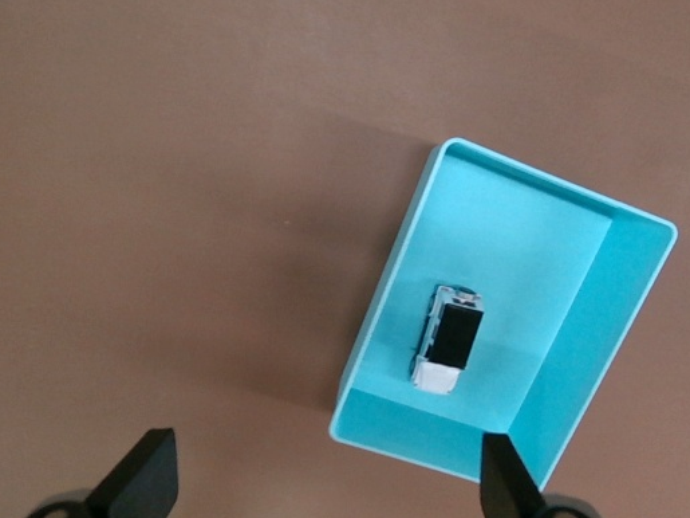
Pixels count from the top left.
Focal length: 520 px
[request] Compute the depth of point 255,358 in camera coordinates.
[reply] About 61.0 centimeters.
[request] In this picture, how far from the camera is point 248,57?
[reply] About 52.7 centimeters.
[request] Could you estimate how far point 516,236 is from the camera?
[reply] About 57.2 centimeters.
[request] Guess how far point 568,477 is from the lens.
[reply] About 65.0 centimeters.
[request] Depth estimate for point 324,59, please.
[reply] About 52.7 centimeters.
